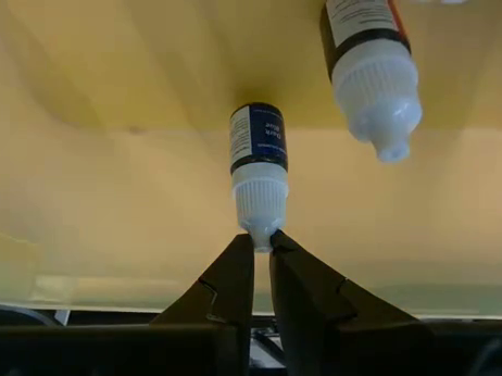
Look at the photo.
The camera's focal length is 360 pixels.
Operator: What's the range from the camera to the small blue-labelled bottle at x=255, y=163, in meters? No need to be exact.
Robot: Depth: 0.10 meters.
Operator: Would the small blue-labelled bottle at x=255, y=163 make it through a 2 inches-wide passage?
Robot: Yes
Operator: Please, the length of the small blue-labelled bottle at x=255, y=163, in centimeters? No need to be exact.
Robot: About 5 centimeters, I think.
